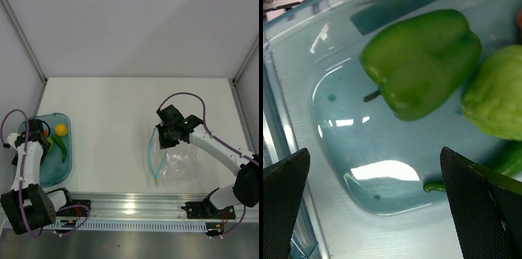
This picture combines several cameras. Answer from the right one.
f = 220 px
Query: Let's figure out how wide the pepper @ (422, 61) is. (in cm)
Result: It measures about 9.0 centimeters.
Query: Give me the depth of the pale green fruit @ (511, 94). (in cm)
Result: The pale green fruit @ (511, 94) sits about 15.5 centimeters away.
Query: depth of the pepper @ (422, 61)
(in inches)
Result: Somewhere near 6.0 inches.
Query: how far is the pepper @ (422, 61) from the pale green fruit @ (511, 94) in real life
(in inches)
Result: ~2.7 inches
